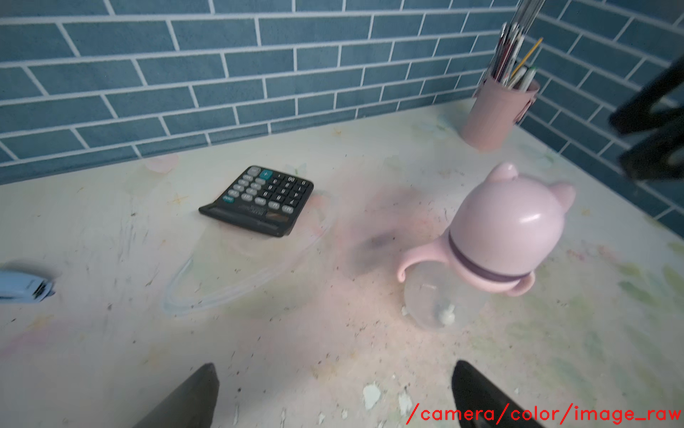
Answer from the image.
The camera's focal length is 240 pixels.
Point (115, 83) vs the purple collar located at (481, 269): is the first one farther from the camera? Yep.
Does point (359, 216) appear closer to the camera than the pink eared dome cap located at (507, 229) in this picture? Nope.
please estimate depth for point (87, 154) 39.8cm.
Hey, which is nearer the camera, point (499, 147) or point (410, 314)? Point (410, 314).
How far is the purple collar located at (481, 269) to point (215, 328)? 27.1cm.
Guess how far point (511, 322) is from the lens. 30.4cm.
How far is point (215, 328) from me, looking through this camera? 26.7cm.
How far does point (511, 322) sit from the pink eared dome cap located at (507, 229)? 20.8cm.
